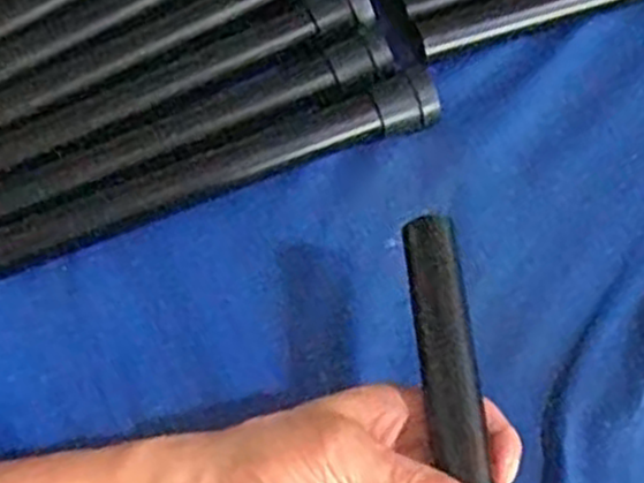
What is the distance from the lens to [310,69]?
1.659ft

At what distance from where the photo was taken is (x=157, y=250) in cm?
46.7

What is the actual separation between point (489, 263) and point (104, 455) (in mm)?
214

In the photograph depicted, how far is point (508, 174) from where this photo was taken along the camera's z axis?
0.490 meters

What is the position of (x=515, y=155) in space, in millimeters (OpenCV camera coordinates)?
(108, -48, 495)

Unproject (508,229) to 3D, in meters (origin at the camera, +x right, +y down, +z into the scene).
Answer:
(0.100, -0.006, 0.473)

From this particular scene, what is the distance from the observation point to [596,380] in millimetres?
419

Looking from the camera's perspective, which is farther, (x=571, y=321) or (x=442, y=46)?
(x=442, y=46)

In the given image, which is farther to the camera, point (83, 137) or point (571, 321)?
point (83, 137)

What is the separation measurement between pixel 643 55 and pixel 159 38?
0.281 metres

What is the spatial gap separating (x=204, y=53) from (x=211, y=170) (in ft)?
0.248

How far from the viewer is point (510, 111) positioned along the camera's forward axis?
1.668ft

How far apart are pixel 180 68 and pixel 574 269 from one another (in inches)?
9.51

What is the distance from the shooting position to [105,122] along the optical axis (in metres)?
0.496

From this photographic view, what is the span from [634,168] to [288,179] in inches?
7.56

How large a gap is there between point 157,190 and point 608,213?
0.793 ft

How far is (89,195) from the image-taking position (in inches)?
18.72

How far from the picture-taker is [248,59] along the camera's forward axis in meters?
0.514

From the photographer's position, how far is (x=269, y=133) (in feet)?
1.604

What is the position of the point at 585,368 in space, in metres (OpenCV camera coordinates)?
(0.129, 0.062, 0.424)

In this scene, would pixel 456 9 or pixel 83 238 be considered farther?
pixel 456 9
